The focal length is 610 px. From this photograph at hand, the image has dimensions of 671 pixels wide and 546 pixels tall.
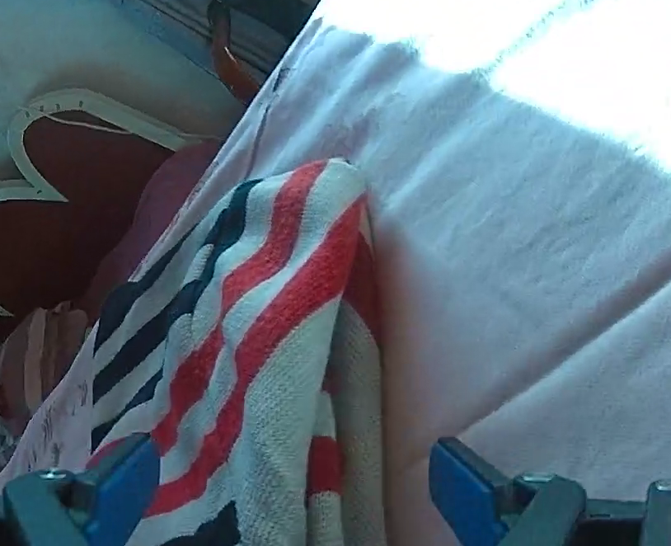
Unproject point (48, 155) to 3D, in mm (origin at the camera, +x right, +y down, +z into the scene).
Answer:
(-852, -361, 1675)

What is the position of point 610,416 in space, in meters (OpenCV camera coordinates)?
(0.066, 0.033, 0.134)

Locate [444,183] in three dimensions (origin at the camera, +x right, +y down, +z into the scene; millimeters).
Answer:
(39, -32, 217)

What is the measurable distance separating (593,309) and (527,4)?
12.6 centimetres

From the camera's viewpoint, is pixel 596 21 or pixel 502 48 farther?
pixel 502 48

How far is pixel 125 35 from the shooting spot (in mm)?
1518

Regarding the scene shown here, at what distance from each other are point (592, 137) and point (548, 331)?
2.32 inches

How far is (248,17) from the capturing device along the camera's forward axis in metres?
1.364

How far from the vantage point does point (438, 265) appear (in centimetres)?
20.5

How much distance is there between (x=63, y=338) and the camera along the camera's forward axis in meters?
1.815

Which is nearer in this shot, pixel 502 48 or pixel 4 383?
pixel 502 48

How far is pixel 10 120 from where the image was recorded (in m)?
1.633

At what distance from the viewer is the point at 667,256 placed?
0.135 meters

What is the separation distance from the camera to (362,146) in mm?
273

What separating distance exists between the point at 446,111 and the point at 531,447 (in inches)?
5.29

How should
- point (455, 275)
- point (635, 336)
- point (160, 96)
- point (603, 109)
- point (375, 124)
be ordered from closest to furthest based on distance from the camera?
point (635, 336)
point (603, 109)
point (455, 275)
point (375, 124)
point (160, 96)

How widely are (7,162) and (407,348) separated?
1.908 metres

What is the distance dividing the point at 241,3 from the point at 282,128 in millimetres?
1145

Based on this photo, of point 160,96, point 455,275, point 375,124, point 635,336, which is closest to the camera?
point 635,336

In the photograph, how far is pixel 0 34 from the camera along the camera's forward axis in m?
1.436

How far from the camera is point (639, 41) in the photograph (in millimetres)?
159

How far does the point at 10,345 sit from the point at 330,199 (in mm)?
1924
